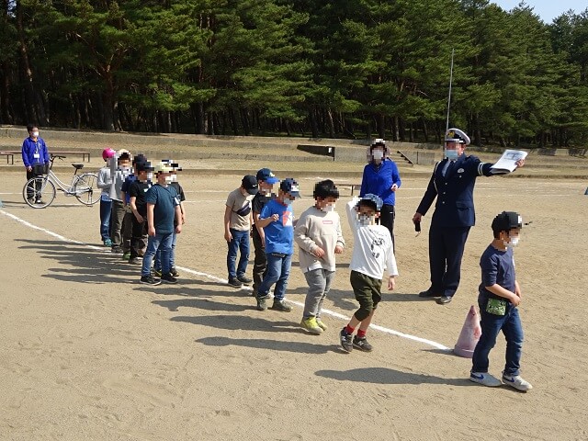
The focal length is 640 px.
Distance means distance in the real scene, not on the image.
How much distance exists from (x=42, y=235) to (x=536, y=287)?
852cm

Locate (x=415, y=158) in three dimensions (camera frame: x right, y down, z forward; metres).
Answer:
(8.07, -4.11, 42.69)

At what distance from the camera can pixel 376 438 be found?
450 cm

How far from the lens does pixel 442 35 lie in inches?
2020

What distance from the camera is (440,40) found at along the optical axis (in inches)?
2007

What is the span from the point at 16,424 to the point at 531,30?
231ft

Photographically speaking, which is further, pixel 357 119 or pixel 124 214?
pixel 357 119

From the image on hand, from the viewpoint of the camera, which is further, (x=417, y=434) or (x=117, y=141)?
(x=117, y=141)

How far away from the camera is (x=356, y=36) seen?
45.6 meters

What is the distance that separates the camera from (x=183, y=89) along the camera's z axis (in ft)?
122

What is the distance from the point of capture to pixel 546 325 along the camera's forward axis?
7.52 metres

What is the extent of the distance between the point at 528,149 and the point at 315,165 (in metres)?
34.6

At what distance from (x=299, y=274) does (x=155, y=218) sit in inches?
98.0

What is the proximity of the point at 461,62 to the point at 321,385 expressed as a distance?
54753mm

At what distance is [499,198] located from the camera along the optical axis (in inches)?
938

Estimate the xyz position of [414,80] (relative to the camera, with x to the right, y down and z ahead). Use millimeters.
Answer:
(9484, -10999, 50562)

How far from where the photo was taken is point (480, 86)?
51.9m

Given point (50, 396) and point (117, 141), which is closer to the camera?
point (50, 396)

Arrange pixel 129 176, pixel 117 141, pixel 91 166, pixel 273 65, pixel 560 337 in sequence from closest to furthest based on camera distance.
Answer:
pixel 560 337 < pixel 129 176 < pixel 91 166 < pixel 117 141 < pixel 273 65

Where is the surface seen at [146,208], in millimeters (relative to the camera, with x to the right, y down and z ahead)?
(-2071, -174, 9047)

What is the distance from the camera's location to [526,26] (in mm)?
66375

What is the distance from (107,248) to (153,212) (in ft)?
9.16

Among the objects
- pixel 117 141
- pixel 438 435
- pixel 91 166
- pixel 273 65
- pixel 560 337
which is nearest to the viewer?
pixel 438 435
